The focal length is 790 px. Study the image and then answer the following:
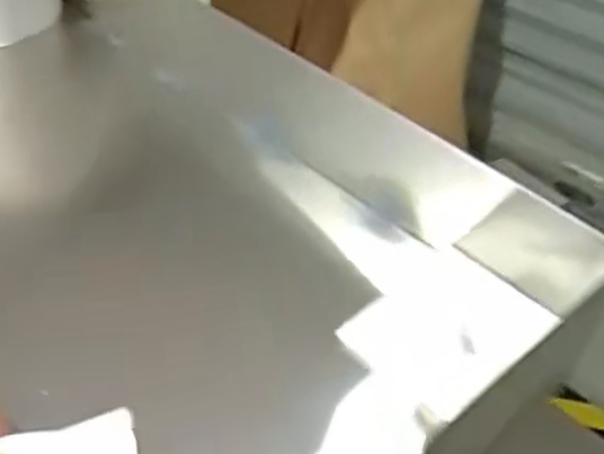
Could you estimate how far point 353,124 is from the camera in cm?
62.6

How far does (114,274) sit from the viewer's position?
1025mm

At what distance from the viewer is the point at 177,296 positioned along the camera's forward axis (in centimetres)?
103.0

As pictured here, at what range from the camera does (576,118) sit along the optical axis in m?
1.984

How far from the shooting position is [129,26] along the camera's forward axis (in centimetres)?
85.3

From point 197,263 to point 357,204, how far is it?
0.367 metres

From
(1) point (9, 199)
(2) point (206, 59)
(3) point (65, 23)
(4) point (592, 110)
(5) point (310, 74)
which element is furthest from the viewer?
(4) point (592, 110)

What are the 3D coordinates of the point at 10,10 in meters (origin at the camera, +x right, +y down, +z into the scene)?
(-0.323, -0.242, 0.831)

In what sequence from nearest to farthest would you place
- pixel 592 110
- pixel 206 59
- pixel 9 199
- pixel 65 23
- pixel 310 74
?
pixel 310 74 < pixel 206 59 < pixel 65 23 < pixel 9 199 < pixel 592 110

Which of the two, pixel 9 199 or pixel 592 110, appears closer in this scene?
pixel 9 199

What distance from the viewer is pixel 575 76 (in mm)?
1948

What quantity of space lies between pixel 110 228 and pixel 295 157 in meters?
0.370

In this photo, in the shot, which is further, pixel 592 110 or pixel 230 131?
pixel 592 110

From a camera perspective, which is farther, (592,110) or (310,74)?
(592,110)

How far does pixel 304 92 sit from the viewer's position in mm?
648

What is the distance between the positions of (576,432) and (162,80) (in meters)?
1.193

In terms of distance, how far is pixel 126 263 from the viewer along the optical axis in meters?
1.014

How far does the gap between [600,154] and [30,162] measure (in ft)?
4.896

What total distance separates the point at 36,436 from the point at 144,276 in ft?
2.172

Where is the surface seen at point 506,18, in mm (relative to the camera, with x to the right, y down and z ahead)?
(453, -475, 1874)

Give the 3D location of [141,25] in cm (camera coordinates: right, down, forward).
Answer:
(-17.7, -22.3, 84.4)

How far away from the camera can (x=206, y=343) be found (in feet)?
3.464

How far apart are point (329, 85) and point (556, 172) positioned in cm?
147.8
